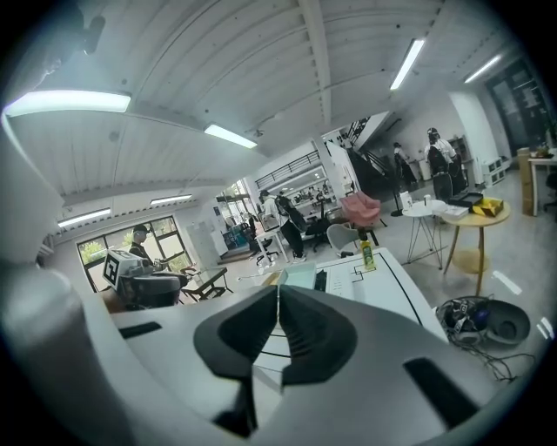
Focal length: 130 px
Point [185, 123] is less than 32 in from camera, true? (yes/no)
No.

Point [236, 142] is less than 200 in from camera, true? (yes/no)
Yes.

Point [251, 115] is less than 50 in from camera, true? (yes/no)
No.

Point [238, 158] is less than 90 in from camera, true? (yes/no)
No.

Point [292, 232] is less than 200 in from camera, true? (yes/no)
Yes.

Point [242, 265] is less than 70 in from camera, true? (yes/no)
No.

